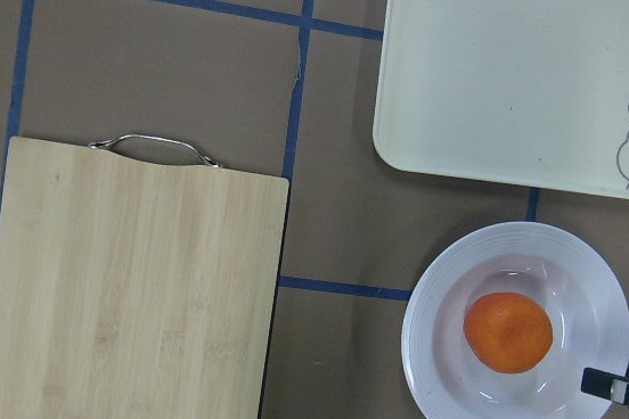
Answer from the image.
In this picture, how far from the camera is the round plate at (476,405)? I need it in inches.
That's 19.7 inches.

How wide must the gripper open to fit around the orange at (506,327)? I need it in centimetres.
I'd put it at 7.5 centimetres.

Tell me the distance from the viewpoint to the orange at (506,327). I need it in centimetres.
About 45.5 centimetres from the camera.

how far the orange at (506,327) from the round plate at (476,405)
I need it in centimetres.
Approximately 9.4 centimetres.

